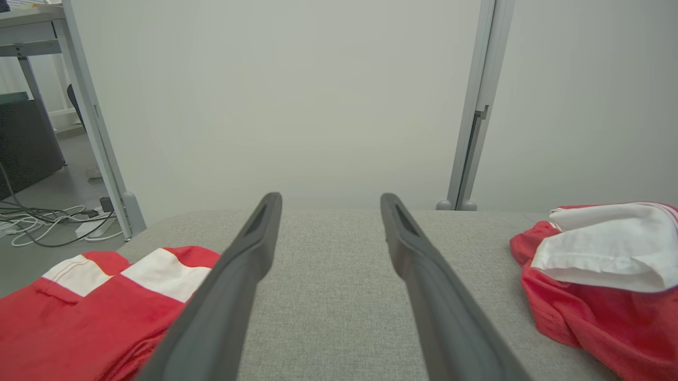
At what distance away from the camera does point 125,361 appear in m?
0.169

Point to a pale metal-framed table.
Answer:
(27, 15)

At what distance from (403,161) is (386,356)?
1.780 feet

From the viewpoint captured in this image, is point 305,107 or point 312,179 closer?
point 305,107

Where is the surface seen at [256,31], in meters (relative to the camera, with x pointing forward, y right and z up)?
(0.591, -0.189, 0.349)

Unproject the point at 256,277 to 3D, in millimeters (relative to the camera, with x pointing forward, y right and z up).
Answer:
(78, -25, -29)

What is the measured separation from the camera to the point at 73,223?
105.2 centimetres

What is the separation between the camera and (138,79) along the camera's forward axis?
2.128ft

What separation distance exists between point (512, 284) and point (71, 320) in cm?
41.3

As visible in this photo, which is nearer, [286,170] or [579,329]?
[579,329]

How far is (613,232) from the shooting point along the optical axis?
210 mm

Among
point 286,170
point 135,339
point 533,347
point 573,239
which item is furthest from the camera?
point 286,170

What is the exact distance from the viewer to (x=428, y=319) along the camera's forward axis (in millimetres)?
62

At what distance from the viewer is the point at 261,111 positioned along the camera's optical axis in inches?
26.14

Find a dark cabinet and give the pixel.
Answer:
(24, 143)

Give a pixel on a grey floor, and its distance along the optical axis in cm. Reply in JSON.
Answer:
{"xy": [63, 182], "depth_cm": 146.3}

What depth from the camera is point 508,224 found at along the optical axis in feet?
1.301

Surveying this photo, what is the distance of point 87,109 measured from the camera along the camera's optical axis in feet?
2.366

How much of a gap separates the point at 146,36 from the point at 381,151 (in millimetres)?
643

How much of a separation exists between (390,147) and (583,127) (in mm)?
484
